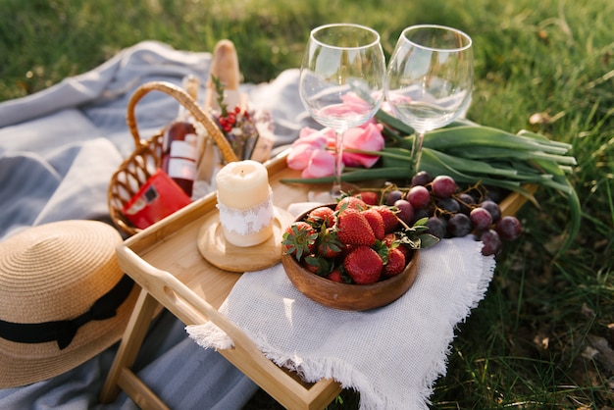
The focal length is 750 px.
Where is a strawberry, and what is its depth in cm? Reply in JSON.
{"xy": [363, 265], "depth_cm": 73.8}
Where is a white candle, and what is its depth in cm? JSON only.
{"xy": [245, 203], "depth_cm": 82.1}
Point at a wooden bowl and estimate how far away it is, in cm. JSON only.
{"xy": [349, 290], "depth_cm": 74.3}
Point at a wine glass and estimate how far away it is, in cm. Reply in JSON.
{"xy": [341, 81], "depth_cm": 85.1}
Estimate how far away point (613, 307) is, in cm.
102.0
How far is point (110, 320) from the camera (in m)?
0.955
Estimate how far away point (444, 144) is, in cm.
98.9
